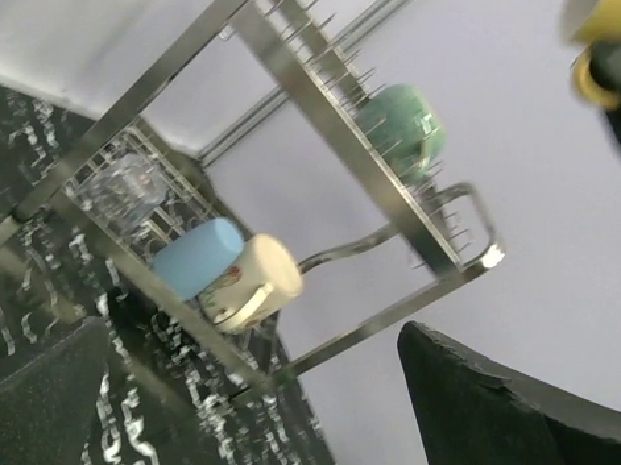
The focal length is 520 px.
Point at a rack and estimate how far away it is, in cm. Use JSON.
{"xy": [236, 9], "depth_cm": 46.0}
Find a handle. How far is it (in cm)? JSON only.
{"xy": [227, 322], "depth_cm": 66.6}
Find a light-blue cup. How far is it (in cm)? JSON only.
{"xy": [198, 256], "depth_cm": 64.1}
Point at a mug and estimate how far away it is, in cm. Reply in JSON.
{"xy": [263, 279], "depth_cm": 66.8}
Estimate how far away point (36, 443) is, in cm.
10.4
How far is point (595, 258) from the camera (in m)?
0.733
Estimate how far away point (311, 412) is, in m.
0.892
